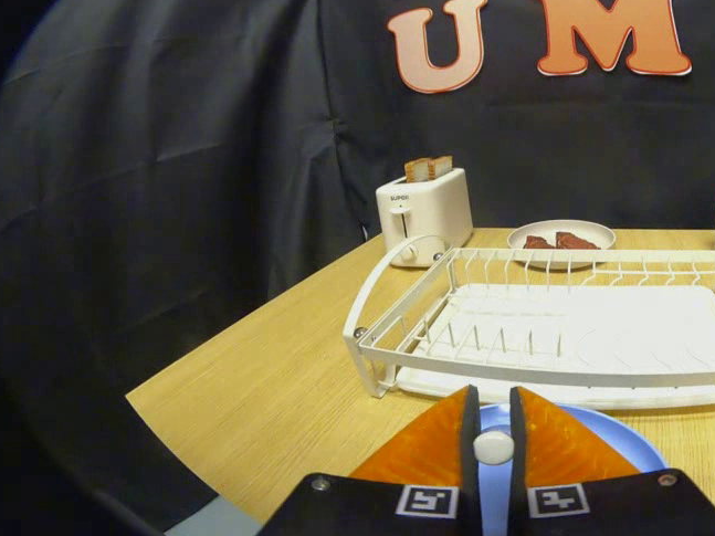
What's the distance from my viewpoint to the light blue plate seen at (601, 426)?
Roughly 20.0 cm.
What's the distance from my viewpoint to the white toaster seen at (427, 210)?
Roughly 56.9 cm.
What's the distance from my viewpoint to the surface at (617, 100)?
Roughly 54.0 cm.
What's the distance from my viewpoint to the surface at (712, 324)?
Roughly 24.8 cm.
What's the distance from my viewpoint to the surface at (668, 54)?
Roughly 41.0 cm.
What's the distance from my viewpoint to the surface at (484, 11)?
Roughly 62.6 cm.
